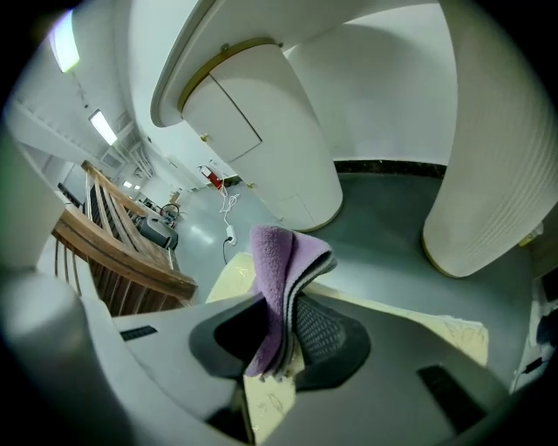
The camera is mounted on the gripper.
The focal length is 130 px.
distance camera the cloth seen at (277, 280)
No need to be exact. approx. 9 centimetres
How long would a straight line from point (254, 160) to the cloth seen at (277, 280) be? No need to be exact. approx. 36 centimetres
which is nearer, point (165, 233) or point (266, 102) point (266, 102)
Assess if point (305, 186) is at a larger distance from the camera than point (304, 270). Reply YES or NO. YES
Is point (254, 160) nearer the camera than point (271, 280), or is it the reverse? point (271, 280)
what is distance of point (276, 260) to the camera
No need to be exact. approx. 9 centimetres
